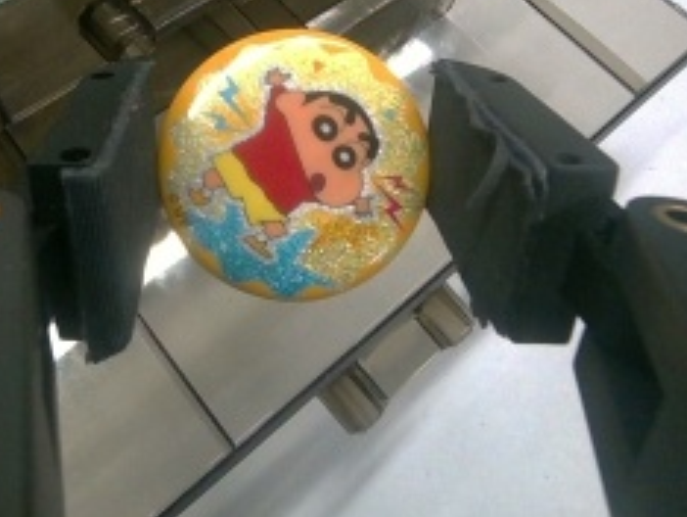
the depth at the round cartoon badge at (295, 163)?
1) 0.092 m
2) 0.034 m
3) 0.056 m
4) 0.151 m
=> 1) 0.092 m
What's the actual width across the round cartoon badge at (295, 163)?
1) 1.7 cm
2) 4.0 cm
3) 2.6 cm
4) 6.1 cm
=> 2) 4.0 cm
